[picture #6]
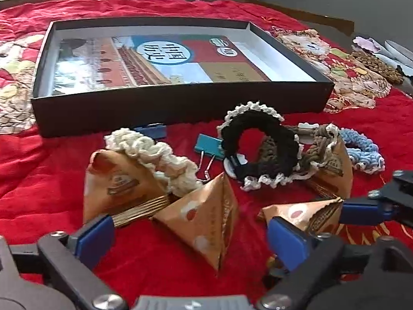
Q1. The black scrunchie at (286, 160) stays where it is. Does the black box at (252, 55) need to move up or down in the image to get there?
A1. down

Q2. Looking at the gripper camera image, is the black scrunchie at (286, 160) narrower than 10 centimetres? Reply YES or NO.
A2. YES

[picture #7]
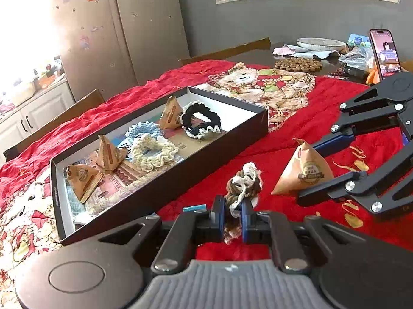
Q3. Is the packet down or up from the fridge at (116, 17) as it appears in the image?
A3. down

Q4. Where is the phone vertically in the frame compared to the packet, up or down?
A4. up

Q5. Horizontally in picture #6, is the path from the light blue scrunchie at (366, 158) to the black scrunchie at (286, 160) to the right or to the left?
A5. left

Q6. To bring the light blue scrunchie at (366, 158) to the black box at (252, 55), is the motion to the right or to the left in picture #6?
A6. left

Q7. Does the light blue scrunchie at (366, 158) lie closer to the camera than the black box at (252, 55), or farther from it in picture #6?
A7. closer

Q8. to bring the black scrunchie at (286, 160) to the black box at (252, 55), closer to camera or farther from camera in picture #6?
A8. farther

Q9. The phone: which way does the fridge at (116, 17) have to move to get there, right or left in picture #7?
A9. right

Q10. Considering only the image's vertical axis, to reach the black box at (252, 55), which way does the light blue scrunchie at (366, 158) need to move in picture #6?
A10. up

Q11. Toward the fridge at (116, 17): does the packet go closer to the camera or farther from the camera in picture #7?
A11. farther

